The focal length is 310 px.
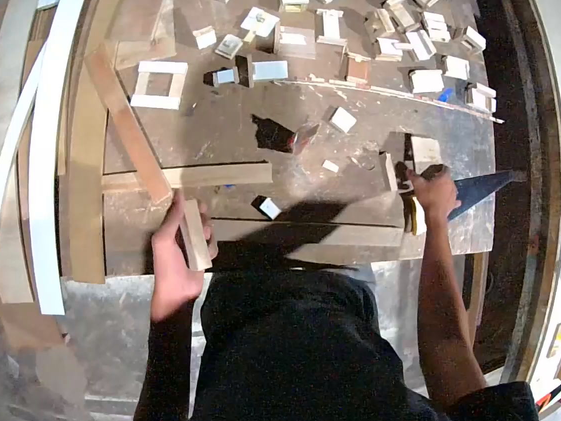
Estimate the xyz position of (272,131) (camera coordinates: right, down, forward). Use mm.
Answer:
(-17, -167, 637)

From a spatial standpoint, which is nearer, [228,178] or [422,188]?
[422,188]

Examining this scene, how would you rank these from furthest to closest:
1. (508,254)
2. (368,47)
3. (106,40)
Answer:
(508,254), (368,47), (106,40)

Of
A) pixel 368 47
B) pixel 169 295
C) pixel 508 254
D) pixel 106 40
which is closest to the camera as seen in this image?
pixel 169 295

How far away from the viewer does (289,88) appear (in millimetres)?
636

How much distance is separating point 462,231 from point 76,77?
40.01 inches

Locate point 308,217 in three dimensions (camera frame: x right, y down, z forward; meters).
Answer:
(0.060, 0.015, 0.658)

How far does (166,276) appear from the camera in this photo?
0.333 metres

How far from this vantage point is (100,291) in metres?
1.244

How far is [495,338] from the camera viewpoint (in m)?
1.325

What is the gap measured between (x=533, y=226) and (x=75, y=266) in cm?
150.1

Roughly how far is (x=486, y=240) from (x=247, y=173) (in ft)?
2.141

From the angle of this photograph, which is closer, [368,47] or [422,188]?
[422,188]

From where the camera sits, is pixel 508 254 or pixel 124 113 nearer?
pixel 124 113

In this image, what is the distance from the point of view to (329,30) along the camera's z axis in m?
0.620

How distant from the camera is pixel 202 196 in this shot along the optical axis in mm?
626

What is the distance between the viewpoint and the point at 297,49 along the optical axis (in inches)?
23.99

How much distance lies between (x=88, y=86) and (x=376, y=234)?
73.1 cm

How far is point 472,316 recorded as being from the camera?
1368 mm

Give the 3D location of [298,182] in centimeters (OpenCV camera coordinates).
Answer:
(3.7, -5.9, 65.0)

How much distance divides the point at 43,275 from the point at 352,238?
71.2 centimetres

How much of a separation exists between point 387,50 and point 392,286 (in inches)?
46.95

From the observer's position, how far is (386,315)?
149.6cm
